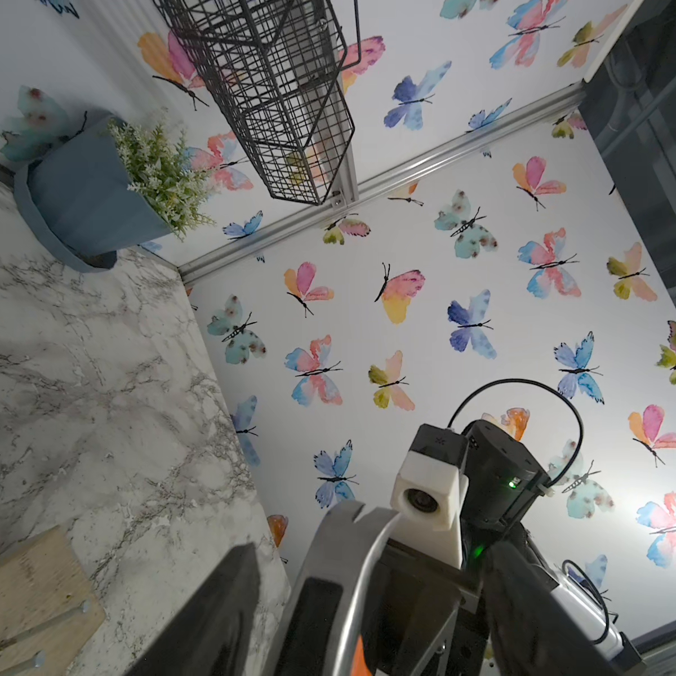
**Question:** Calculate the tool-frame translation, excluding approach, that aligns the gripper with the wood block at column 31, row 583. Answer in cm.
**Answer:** left: 22.4 centimeters, then down: 16.0 centimeters

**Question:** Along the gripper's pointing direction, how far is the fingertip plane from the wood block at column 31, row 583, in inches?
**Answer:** 3.8 inches

